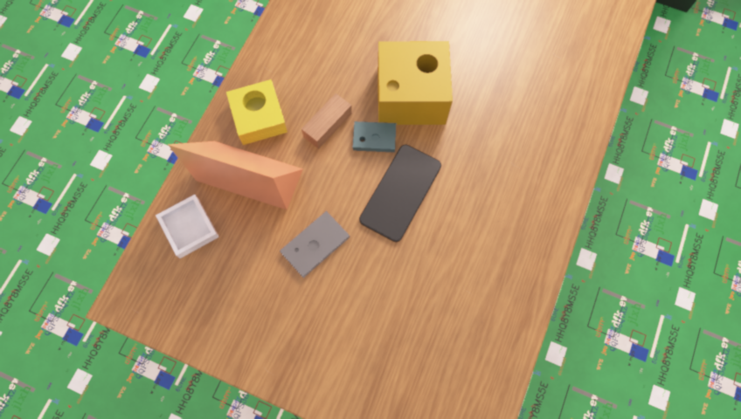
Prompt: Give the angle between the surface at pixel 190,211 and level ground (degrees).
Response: ~1°

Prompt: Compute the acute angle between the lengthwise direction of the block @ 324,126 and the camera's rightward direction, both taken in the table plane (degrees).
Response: ~50°

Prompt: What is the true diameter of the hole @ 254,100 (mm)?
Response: ~37 mm

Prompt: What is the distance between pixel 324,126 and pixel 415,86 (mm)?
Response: ~152 mm

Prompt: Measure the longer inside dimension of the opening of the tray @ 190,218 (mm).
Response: ~60 mm

